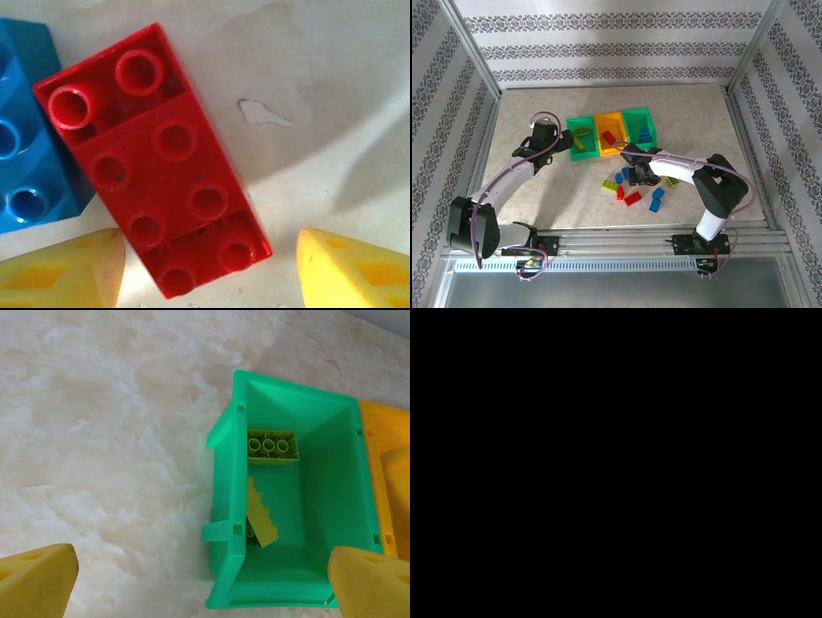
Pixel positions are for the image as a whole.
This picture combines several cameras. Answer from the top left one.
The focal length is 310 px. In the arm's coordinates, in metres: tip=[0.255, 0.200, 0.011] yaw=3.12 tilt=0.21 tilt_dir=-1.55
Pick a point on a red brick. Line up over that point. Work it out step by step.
Red brick: pixel (154, 163)
Going straight down, the gripper lands at: (211, 243)
Error right in the image: about -0.013 m
Error up in the image: about 0.032 m
Image right, in the arm's axes = (cos(yaw), sin(yaw)) = (cos(3.12), sin(3.12)) = (-1.000, 0.022)
Image up, in the arm's axes = (-sin(yaw), cos(yaw)) = (-0.022, -1.000)
Move = error right * image right + error up * image up = -0.013 * (-1.000, 0.022) + 0.032 * (-0.022, -1.000) = (0.012, -0.032) m
New position = tip + move = (0.255, 0.200) + (0.012, -0.032) = (0.267, 0.168) m
Length of the move = sqrt(0.012^2 + (-0.032)^2) = 0.034 m
Lined up to begin with (within 0.02 m)? 0.034 >= 0.02, so no
